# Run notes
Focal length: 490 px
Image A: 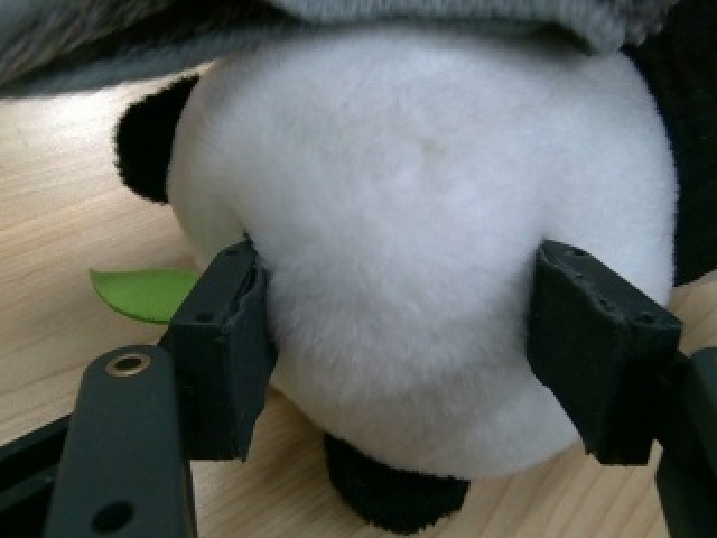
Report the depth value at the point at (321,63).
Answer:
9.3 centimetres
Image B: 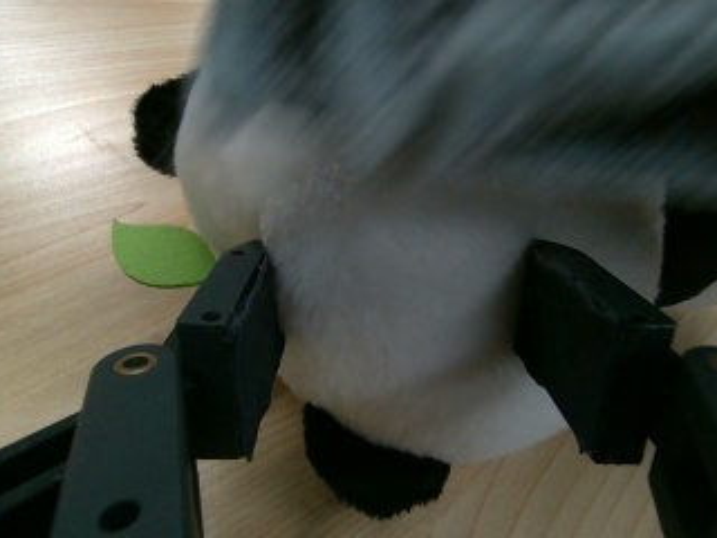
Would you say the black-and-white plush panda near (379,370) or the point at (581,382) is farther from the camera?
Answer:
The black-and-white plush panda near (379,370)
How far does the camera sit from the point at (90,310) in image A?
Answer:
15.2 centimetres
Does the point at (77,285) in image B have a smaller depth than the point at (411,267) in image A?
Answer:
No
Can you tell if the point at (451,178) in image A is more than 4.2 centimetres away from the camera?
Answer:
Yes
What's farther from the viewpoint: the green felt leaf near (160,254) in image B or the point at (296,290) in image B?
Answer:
The green felt leaf near (160,254) in image B
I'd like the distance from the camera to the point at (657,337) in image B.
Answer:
6.4 centimetres
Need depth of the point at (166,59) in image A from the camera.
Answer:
10.0 centimetres
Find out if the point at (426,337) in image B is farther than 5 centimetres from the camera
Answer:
Yes
